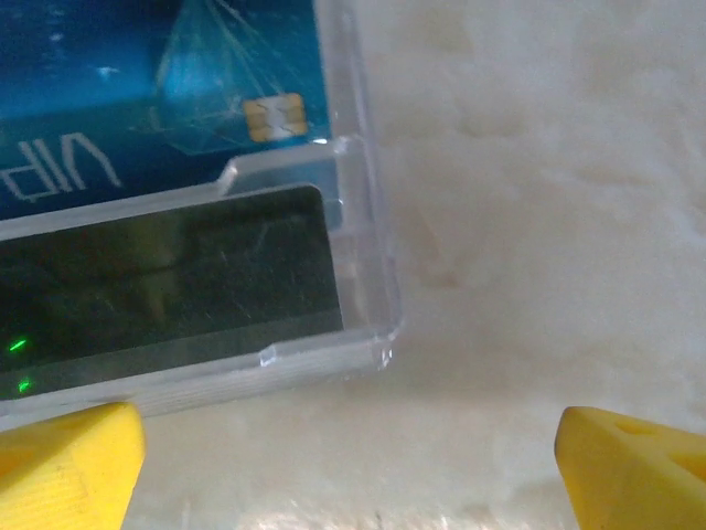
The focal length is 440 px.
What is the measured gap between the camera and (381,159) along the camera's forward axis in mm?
123

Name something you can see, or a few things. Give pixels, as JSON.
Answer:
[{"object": "clear case", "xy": [364, 281]}, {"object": "credit cards", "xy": [145, 120]}]

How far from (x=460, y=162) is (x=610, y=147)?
0.05 m

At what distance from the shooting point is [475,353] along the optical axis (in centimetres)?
12.5

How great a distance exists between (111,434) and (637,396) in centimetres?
14.0

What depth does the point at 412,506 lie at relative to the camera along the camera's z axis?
0.12m

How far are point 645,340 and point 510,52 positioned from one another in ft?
0.31

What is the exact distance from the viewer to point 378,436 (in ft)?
0.41

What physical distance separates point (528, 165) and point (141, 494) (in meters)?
0.14

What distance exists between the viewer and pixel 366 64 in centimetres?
12.3

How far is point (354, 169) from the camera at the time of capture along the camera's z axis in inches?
4.83

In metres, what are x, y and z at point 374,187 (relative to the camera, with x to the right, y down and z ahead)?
(0.008, -0.023, 0.123)

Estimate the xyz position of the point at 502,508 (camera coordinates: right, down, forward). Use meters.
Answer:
(0.046, 0.070, 0.126)

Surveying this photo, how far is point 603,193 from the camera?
0.417ft

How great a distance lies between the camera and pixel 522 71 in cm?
12.5
